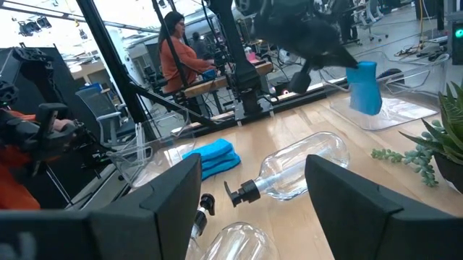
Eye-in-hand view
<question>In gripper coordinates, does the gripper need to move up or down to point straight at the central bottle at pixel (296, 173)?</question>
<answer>down</answer>
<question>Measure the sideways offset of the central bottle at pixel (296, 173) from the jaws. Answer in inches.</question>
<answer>3.6 to the right</answer>
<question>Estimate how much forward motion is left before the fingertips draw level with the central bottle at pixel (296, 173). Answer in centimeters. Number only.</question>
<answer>21.5</answer>
